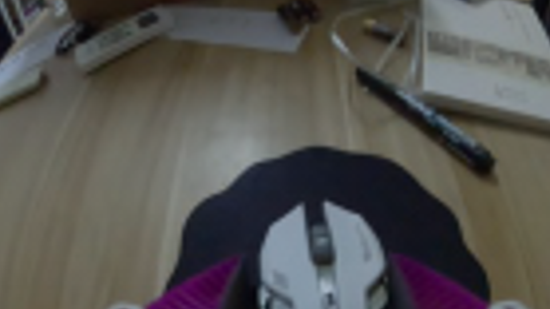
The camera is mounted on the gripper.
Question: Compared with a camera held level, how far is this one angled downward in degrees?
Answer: 52°

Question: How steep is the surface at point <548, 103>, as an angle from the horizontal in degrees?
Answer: 2°

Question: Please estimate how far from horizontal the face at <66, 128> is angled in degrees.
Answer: 0°

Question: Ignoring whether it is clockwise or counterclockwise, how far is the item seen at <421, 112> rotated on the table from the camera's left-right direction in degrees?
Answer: 54°

